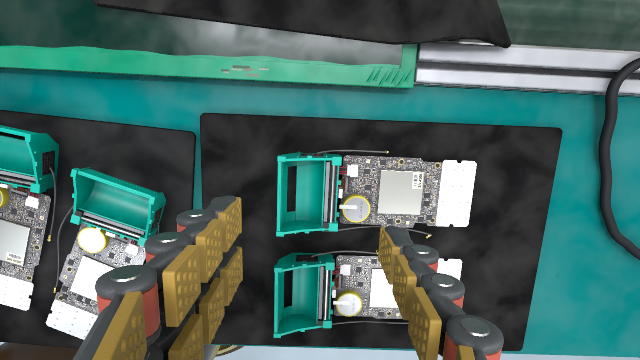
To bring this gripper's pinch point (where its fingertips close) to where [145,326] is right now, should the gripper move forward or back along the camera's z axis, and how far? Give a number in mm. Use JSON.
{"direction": "back", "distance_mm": 67}

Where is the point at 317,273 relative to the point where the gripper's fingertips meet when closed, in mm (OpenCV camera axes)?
(2, 51, 168)

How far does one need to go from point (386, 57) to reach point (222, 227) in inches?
8.32

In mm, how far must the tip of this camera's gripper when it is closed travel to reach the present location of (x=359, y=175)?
174

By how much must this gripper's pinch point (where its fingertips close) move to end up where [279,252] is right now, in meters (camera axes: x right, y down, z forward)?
(-0.034, 0.034, 0.183)

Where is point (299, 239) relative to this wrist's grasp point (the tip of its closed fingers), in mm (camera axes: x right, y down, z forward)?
(-15, 21, 180)

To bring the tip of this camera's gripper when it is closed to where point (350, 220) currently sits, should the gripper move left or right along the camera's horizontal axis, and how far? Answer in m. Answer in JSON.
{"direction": "right", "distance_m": 0.033}

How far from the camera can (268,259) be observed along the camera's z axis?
0.349 meters

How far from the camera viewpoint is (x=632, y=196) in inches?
13.71

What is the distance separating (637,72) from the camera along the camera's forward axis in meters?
0.315

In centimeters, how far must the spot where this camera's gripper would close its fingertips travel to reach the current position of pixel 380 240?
3.8

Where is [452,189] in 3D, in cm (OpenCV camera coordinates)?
(12.1, 0.9, 33.4)

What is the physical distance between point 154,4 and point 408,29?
0.199 m

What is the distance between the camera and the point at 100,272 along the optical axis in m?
0.342

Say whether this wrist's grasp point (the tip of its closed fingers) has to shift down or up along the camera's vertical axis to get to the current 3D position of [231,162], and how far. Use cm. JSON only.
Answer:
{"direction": "up", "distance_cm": 5.1}

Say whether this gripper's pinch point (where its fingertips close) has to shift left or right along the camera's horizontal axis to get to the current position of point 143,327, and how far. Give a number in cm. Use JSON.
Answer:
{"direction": "left", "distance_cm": 4.1}

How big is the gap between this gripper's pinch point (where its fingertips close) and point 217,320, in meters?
0.046

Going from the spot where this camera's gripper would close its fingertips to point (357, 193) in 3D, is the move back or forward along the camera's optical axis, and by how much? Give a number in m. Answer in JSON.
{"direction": "forward", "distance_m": 0.168}

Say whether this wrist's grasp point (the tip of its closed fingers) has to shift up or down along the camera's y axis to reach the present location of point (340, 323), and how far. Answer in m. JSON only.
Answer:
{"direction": "down", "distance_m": 0.106}

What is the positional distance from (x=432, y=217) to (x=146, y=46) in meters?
0.287
